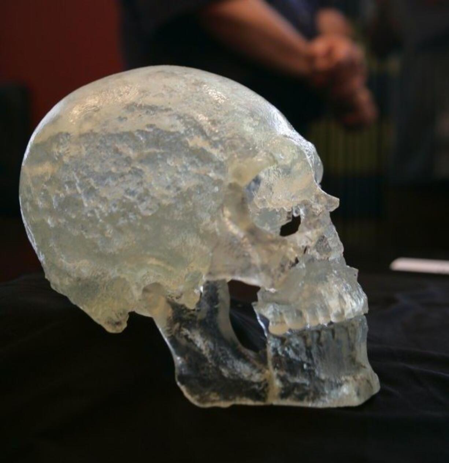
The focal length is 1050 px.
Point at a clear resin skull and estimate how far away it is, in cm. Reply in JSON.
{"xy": [195, 232], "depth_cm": 55.5}
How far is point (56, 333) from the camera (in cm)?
60.5
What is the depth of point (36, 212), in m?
0.581
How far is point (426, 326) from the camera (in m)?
0.725
